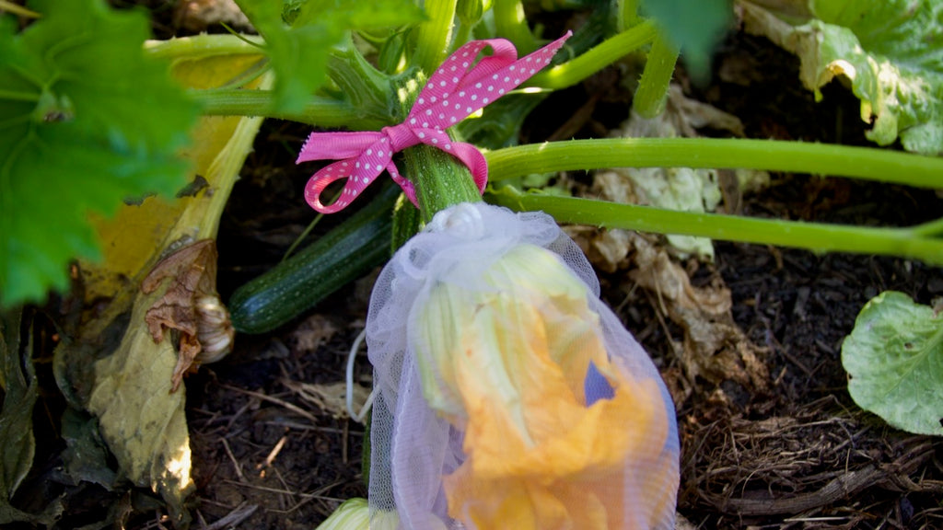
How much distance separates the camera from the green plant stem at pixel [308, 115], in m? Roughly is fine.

0.46 meters

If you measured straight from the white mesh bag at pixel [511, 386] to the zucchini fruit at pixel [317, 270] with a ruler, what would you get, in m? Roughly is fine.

0.17 meters

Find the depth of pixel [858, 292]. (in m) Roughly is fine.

0.53 meters

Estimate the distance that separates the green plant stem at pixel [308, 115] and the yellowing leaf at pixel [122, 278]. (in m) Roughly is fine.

0.12 meters

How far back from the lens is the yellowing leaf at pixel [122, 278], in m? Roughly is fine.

0.52 meters

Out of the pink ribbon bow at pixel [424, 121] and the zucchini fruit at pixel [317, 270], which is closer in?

The pink ribbon bow

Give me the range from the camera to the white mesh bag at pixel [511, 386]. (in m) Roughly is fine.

0.38 meters

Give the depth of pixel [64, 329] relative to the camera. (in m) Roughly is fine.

0.50 meters

